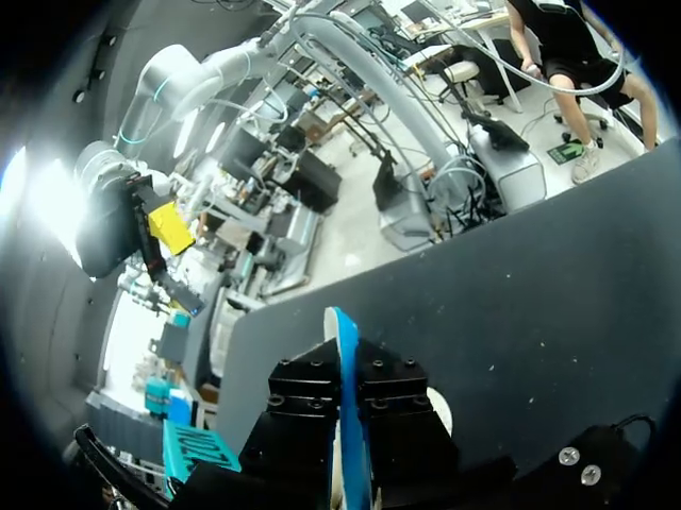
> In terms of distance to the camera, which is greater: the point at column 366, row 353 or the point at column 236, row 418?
The point at column 236, row 418 is the farther one.
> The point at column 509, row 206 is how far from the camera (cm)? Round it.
Close to 74 centimeters.
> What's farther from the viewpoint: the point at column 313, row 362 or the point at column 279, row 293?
The point at column 279, row 293 is the more distant one.
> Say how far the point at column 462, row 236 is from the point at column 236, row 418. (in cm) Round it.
approx 54 centimeters
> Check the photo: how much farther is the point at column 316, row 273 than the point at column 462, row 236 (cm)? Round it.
Just about 159 centimeters.
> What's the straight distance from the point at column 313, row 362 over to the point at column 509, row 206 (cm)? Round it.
Around 98 centimeters, point to point.
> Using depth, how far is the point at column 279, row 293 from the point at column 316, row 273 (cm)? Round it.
Estimated: 54 centimeters.
